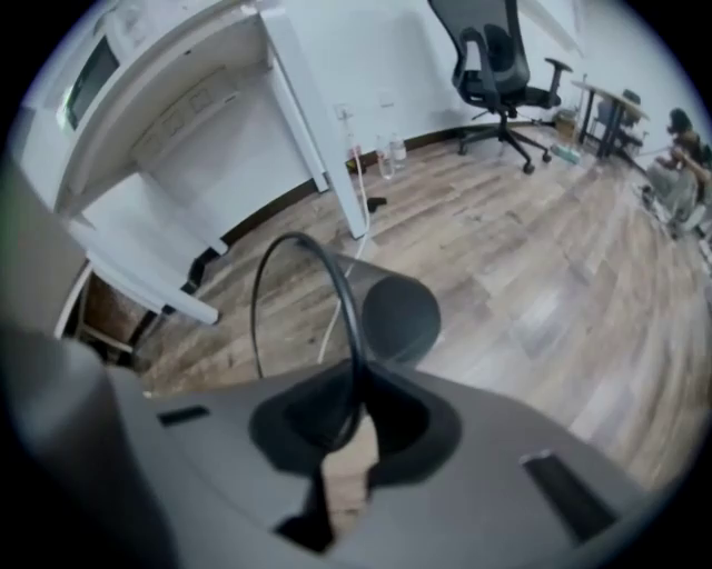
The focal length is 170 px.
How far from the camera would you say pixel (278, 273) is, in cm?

roughly 62.8 centimetres

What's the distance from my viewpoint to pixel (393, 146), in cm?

roughly 73.1 centimetres

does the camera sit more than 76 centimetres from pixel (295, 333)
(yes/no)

no

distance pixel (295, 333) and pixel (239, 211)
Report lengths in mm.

roughly 823 millimetres

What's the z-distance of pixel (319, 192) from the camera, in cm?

roughly 90.2 centimetres

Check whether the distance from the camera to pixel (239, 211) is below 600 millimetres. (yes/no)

no

